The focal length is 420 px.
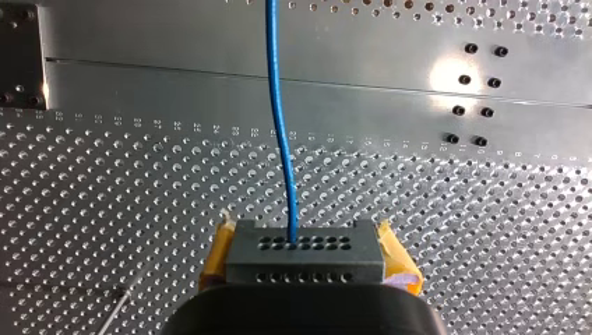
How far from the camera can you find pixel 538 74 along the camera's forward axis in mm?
422

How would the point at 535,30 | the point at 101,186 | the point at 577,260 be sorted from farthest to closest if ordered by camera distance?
the point at 577,260 → the point at 101,186 → the point at 535,30

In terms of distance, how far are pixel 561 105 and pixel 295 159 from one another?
0.916ft

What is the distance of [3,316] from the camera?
0.50 m

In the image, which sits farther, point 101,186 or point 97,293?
point 97,293

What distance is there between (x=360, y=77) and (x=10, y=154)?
372mm

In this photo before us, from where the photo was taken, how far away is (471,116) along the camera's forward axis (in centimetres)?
43.4

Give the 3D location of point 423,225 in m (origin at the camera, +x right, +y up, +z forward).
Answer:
(0.141, -0.052, 0.472)

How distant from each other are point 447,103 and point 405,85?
0.05 metres

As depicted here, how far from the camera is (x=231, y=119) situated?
433 millimetres

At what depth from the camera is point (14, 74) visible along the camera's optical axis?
413 mm

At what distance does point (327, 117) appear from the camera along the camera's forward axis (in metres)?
0.43

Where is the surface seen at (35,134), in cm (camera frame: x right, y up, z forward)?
(-27.1, 4.6, 43.6)

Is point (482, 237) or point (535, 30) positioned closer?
point (535, 30)

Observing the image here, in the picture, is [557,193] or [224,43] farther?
[557,193]

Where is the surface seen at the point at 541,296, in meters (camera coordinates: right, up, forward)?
(0.290, -0.140, 0.503)

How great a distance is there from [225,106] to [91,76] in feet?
0.44

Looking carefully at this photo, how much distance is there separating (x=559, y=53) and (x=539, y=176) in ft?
0.42

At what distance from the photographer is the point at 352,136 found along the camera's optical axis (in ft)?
1.44

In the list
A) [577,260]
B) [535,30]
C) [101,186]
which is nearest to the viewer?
[535,30]

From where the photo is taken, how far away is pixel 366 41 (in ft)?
1.35

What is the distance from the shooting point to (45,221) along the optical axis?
0.47 m

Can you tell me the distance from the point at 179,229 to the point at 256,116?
155mm
